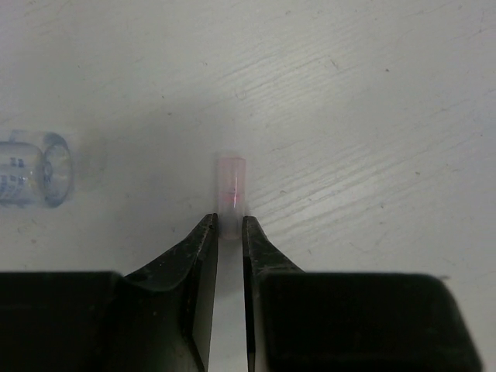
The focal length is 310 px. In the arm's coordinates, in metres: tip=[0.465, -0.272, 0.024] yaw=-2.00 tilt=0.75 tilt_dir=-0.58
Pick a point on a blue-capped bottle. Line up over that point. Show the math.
Blue-capped bottle: pixel (36, 177)
Going straight down, the gripper lands at: (231, 222)
Offset right in the image ~ -0.089 m
Offset up in the image ~ 0.023 m
Image right, in the arm's axes = (cos(yaw), sin(yaw)) = (cos(-2.00), sin(-2.00)) = (-0.416, -0.909)
Image up, in the arm's axes = (-sin(yaw), cos(yaw)) = (0.909, -0.416)
Move = offset right * image right + offset up * image up = -0.089 * (-0.416, -0.909) + 0.023 * (0.909, -0.416) = (0.058, 0.071) m
Goal = tip + move = (0.465, -0.272) + (0.058, 0.071) = (0.523, -0.201) m
Length of the move = sqrt(0.058**2 + 0.071**2) = 0.092 m
Lined up before the move (within 0.02 m)? 0.092 >= 0.02, so no
